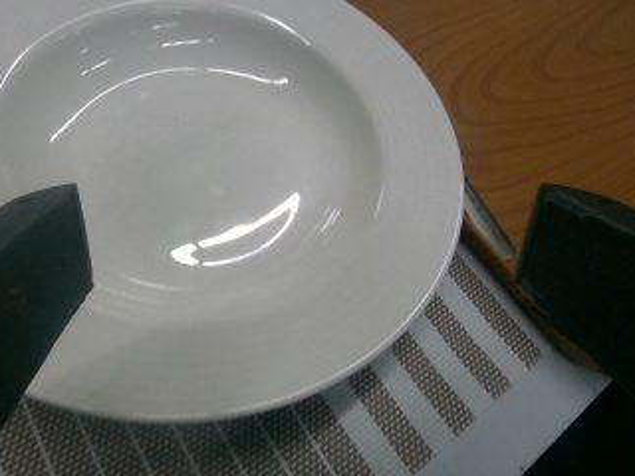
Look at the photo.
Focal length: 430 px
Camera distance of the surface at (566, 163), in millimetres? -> ~242 millimetres
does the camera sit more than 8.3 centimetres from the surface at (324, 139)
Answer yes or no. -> Yes
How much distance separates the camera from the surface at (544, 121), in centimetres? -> ~25.3 centimetres
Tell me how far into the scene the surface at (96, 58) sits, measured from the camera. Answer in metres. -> ~0.187 metres
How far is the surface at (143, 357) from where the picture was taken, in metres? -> ~0.126 metres
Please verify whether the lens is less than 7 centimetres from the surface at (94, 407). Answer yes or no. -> No
